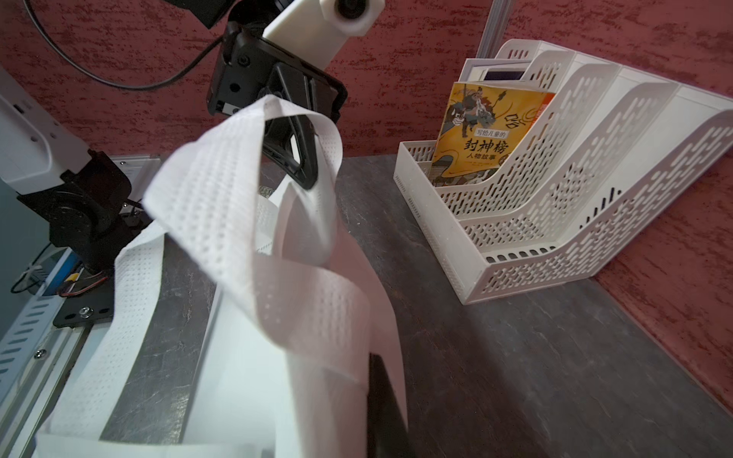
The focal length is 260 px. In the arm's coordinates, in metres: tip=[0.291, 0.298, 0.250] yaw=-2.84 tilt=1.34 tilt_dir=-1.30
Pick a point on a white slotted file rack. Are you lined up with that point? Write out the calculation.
White slotted file rack: at (556, 189)
Going straight down, the gripper lands: below the picture
Gap right in the picture ≈ 0.307 m
Gap up in the picture ≈ 0.297 m
Picture right, in the arm's axes = (cos(yaw), sin(yaw)) = (cos(-2.84), sin(-2.84)) = (-0.955, -0.297)
Picture up, in the arm's axes = (-sin(yaw), cos(yaw)) = (0.297, -0.955)
Move = gap right × picture right + gap up × picture up = 0.307 × (-0.955, -0.297) + 0.297 × (0.297, -0.955) = (-0.205, -0.375) m
Goal = tip + move = (0.291, 0.298) + (-0.205, -0.375) = (0.086, -0.077) m
Distance to move = √((-0.205)² + (-0.375)²) = 0.427 m
Lined up (within 0.02 m)? 0.427 ≥ 0.02, so no
